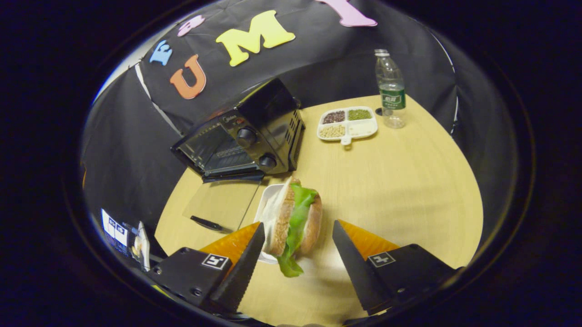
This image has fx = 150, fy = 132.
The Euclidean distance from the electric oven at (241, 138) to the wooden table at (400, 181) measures 0.292 metres.
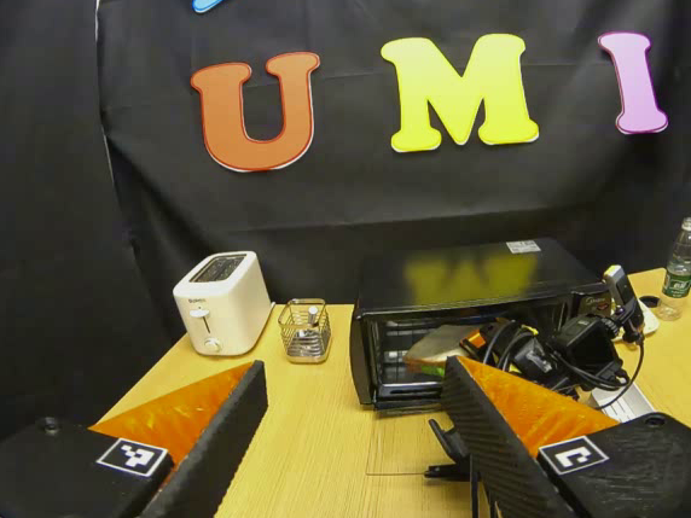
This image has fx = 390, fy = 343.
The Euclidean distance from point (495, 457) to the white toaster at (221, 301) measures 0.575 metres.
